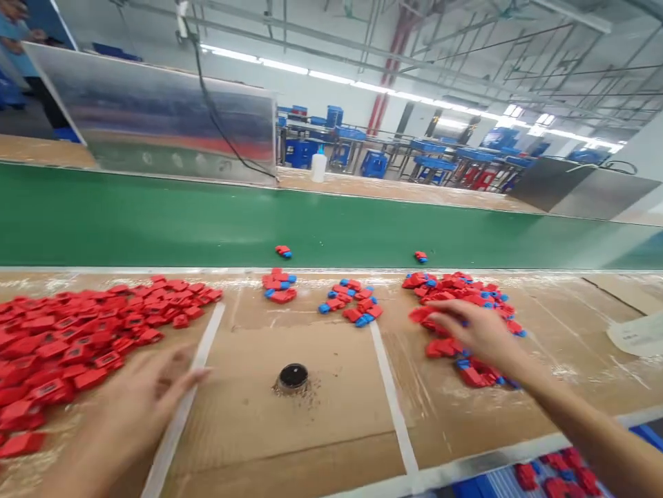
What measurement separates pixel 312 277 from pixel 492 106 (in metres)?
11.664

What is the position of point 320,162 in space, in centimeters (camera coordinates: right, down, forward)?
(-4.3, -52.5, 104.2)

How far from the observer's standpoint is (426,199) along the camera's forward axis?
1.129 meters

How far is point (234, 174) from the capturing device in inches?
36.27

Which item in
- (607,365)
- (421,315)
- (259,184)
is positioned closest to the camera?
(421,315)

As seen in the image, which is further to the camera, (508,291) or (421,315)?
(508,291)

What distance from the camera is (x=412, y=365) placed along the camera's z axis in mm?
348

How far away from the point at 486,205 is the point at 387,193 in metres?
0.698

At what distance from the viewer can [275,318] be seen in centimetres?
39.8

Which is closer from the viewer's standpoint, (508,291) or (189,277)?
(189,277)

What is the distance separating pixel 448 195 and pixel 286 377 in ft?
4.696

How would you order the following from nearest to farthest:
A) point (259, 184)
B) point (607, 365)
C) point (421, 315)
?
point (421, 315)
point (607, 365)
point (259, 184)

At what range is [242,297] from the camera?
0.431 metres

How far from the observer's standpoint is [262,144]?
837mm

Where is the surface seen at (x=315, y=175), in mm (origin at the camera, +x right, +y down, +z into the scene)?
(-69, -471, 1096)

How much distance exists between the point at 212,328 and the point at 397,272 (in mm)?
422

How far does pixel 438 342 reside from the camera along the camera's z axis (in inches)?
14.12

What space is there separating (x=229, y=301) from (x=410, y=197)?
3.399 ft

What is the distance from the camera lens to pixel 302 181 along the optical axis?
109.3cm

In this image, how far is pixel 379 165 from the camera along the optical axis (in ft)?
12.327

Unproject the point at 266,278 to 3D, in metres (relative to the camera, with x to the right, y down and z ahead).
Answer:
(-0.127, 0.079, 0.452)

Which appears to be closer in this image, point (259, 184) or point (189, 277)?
point (189, 277)

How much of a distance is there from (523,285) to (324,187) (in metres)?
0.907
